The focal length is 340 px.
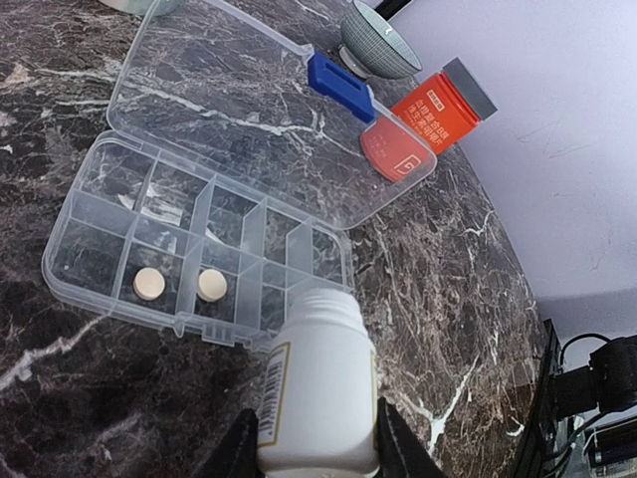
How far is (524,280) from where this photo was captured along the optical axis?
0.475 meters

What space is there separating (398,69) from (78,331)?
1.153 feet

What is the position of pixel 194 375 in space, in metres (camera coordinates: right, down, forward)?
(-0.042, 0.049, 0.112)

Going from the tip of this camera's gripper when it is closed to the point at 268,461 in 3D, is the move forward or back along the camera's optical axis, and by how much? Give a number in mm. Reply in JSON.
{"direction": "back", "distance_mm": 24}

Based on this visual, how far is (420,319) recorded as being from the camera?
222 mm

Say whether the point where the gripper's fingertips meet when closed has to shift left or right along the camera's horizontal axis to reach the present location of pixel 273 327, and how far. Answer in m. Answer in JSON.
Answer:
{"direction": "left", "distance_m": 0.018}

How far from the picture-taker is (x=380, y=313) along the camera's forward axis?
19.7cm

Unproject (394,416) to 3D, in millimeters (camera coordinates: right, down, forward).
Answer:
(22, 46, 79)

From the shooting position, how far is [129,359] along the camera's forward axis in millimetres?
100

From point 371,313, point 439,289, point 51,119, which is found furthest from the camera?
point 439,289

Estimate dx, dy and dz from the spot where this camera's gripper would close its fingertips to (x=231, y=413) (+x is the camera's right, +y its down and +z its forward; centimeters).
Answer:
(-3.2, 1.1, 2.2)

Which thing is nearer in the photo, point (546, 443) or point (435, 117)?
point (435, 117)

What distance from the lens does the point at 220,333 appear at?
11.0cm

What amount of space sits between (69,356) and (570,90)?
2.309 feet

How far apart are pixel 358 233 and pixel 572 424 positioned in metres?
0.501

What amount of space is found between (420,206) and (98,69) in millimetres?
272

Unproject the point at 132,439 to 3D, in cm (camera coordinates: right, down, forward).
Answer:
(-5.7, 6.5, 8.7)

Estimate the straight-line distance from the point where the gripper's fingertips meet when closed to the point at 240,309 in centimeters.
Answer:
5.2

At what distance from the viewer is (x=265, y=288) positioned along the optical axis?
0.148m

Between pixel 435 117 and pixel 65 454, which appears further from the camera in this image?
pixel 435 117

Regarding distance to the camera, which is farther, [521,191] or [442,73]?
[521,191]

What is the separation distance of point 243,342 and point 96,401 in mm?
58

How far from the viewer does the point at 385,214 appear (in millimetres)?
251

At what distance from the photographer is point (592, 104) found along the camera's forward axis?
0.415 meters

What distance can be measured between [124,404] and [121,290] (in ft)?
0.128

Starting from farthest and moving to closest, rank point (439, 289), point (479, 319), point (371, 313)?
point (479, 319) > point (439, 289) > point (371, 313)

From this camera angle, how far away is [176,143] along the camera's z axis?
12.7 centimetres
